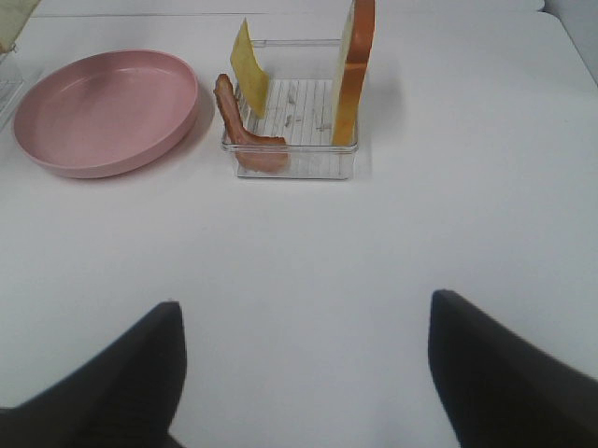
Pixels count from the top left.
horizontal and vertical end effector correction for the upright bread	Right 0.054 metres; up 0.042 metres
the bacon distance (gripper tips)	0.371 metres
the upright bread approach-axis distance ahead of gripper	0.343 metres
